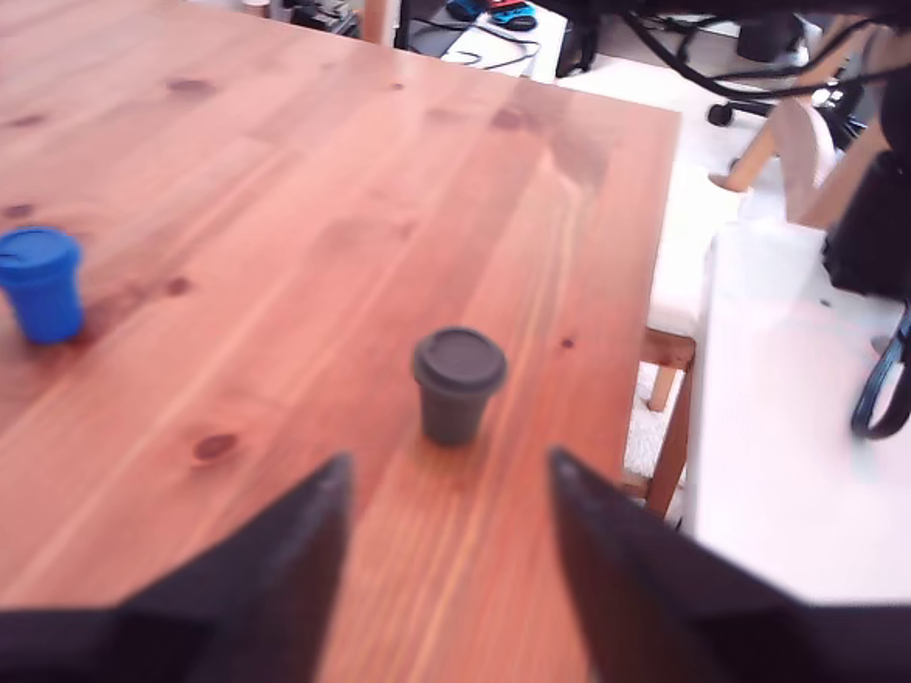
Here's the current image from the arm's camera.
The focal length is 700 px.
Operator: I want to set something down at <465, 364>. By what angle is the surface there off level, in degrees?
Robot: 2
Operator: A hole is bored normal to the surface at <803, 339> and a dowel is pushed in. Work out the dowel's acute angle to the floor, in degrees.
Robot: 84
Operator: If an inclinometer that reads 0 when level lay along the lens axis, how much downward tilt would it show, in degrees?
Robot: 42
